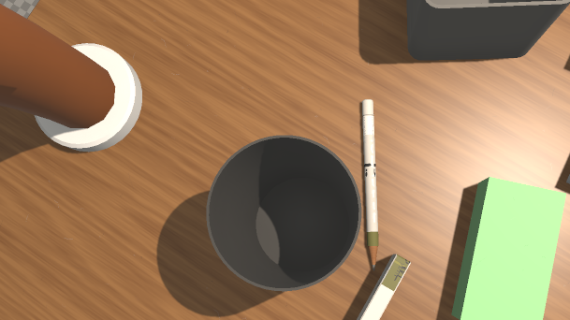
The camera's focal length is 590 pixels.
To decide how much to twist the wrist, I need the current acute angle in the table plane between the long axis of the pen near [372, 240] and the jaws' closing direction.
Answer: 90 deg
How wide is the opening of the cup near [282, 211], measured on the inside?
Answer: 8.6 centimeters
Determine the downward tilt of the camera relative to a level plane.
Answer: 79 deg
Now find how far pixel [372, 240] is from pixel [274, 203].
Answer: 8.3 centimeters
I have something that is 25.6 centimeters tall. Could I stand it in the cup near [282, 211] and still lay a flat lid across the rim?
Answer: No
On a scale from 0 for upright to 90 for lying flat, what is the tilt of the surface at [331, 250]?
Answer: 90 deg
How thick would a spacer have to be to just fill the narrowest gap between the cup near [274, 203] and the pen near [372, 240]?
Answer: 1.1 centimeters
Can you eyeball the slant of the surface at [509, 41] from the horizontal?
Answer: 90 deg
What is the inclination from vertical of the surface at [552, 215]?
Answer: 90 deg
